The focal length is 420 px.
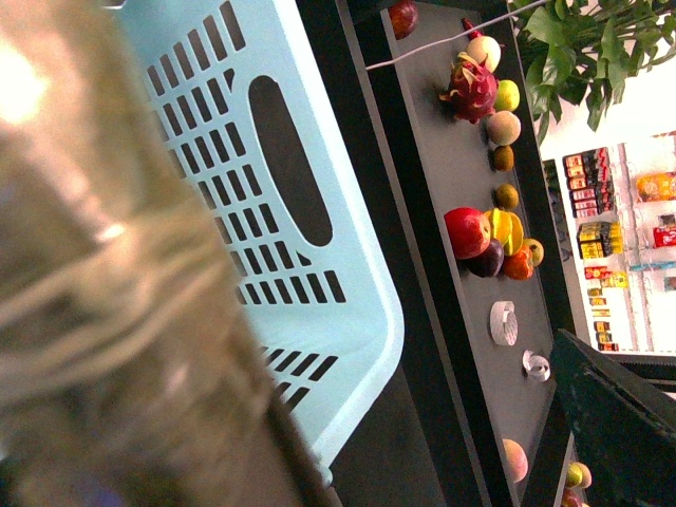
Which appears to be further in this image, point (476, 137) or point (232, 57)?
point (476, 137)

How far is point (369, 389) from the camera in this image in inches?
9.85

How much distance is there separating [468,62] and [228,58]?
73.5 cm

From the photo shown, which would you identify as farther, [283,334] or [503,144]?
[503,144]

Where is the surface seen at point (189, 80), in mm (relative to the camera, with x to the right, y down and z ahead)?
(-91, -109, 257)

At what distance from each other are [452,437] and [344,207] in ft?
1.80

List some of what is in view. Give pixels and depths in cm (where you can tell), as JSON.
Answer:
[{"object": "basket wall", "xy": [307, 243], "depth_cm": 27.5}, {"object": "blurred handle", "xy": [128, 318]}]

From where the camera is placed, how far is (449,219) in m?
0.79

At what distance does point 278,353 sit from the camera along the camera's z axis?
29.8cm

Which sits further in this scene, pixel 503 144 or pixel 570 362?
pixel 503 144

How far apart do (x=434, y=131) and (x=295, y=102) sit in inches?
26.21

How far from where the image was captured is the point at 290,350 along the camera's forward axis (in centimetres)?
29.8

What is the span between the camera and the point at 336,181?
25.2 cm

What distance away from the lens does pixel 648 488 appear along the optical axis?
0.07 m

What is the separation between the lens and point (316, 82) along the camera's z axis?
0.24m

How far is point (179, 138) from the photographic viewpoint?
279 millimetres

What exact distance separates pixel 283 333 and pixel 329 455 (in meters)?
0.11

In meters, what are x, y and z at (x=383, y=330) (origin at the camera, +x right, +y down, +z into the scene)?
(0.030, 0.047, 0.277)
